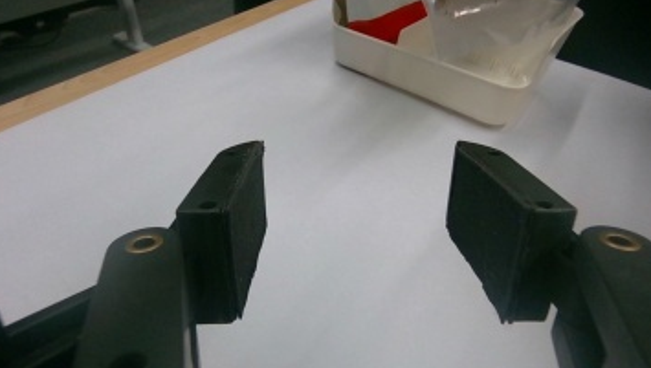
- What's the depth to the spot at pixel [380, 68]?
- around 43.2cm
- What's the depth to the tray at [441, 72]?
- around 38.9cm
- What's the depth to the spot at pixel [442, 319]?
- around 24.6cm
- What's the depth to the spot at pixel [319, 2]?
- around 62.4cm
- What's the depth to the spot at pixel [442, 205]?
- around 31.9cm
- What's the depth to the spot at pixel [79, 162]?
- around 32.7cm
